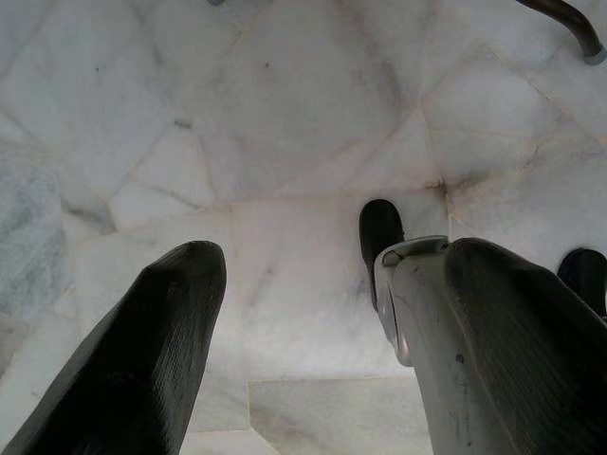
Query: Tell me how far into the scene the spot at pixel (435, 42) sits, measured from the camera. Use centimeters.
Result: Around 63.9 cm.
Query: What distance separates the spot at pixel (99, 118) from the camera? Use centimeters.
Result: Around 71.0 cm.
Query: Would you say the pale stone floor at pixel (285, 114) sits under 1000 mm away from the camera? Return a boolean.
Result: True
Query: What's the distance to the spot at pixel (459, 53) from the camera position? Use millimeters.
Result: Around 636 mm.
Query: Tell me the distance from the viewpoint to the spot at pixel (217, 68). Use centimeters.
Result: Around 68.0 cm.
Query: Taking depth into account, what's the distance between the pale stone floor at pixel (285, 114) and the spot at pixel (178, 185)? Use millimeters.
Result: Around 232 mm.
